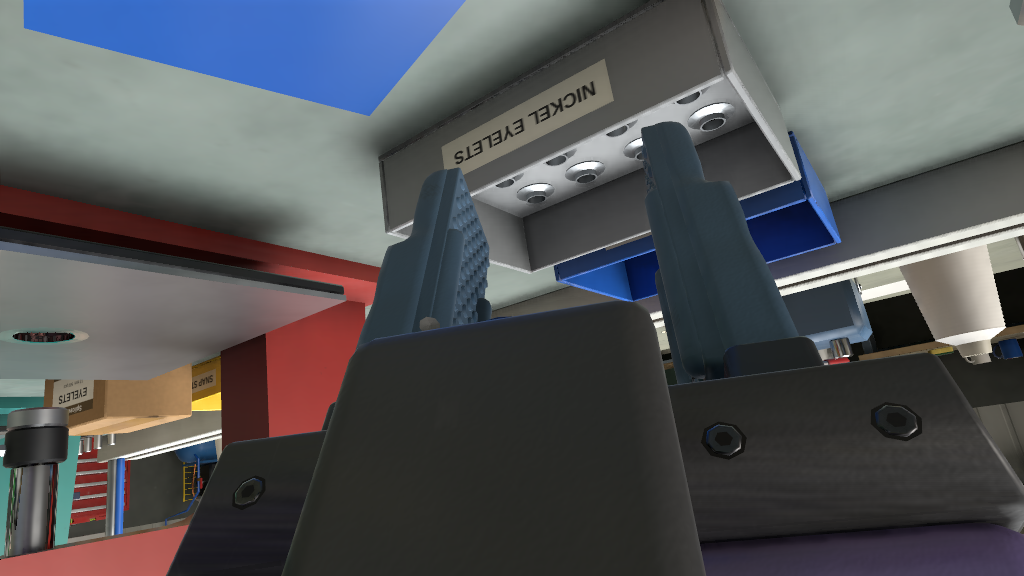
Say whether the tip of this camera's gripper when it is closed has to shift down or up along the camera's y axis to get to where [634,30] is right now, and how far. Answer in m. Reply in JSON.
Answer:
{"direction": "up", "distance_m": 0.088}

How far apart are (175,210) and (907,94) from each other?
0.47 metres

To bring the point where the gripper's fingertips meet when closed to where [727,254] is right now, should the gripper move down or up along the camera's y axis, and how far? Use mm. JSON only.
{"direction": "down", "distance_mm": 20}

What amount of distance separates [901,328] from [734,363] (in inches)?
160.13

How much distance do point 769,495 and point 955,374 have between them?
407.5cm

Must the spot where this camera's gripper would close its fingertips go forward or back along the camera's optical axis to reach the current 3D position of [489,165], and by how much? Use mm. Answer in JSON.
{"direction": "forward", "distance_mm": 141}

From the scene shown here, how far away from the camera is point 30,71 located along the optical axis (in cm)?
24.3

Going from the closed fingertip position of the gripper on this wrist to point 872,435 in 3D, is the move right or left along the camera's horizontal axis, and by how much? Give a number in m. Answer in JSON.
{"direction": "right", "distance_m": 0.026}

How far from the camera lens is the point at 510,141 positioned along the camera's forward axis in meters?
0.29

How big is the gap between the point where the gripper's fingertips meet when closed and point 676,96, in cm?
11.7

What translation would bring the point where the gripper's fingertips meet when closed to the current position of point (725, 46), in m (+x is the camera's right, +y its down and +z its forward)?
(0.073, -0.071, 0.078)

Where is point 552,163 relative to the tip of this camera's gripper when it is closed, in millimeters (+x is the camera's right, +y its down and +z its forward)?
(13, -54, 217)

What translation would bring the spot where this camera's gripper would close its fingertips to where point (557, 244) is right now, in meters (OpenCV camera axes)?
(0.022, -0.007, 0.285)

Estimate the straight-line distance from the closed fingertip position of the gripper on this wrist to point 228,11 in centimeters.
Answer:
16.4

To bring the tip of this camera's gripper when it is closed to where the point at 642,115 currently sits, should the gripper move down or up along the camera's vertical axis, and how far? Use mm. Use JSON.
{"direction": "up", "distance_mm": 49}

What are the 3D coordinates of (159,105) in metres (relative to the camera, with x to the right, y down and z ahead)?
(-0.166, -0.086, 0.276)

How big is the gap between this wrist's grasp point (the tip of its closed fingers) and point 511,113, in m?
0.15

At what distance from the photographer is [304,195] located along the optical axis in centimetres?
38.4

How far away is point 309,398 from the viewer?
19.86 inches

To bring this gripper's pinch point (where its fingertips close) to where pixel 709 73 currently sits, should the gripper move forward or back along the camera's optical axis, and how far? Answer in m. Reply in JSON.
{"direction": "forward", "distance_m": 0.080}
